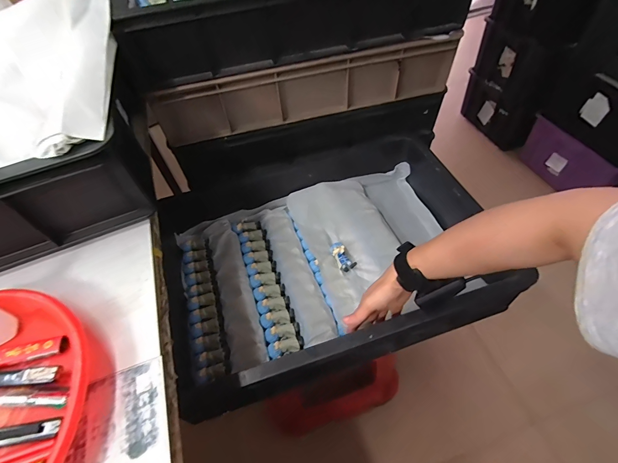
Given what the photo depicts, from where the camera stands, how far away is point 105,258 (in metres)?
0.401

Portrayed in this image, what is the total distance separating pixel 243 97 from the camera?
58.5cm

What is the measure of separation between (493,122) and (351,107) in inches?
46.35

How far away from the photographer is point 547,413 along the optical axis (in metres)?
0.847

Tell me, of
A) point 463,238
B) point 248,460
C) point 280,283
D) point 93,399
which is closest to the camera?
point 93,399

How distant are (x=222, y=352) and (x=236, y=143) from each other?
0.390 m

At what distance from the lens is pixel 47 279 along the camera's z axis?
1.278 feet

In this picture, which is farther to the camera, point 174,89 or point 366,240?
point 366,240

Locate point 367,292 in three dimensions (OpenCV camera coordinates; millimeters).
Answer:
(83, 86, 463)

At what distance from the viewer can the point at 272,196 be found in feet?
2.395

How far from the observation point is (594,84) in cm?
107.9

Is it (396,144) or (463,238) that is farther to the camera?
(396,144)

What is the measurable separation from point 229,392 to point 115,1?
0.645 m

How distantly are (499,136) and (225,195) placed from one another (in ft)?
4.546

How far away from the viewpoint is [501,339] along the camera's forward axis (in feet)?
2.931

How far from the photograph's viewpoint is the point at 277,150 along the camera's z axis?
0.686 m

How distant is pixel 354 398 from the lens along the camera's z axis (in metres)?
0.805

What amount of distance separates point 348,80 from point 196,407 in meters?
0.615

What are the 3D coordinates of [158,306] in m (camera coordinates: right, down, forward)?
(-0.165, 0.082, 0.358)

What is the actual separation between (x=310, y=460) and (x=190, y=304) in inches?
24.60

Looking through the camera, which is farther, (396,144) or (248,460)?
(248,460)

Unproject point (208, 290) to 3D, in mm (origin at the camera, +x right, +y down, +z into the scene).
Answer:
(-193, 113, 629)

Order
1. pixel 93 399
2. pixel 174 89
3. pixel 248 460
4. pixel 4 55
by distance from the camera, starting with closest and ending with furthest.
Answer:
pixel 93 399 → pixel 4 55 → pixel 174 89 → pixel 248 460
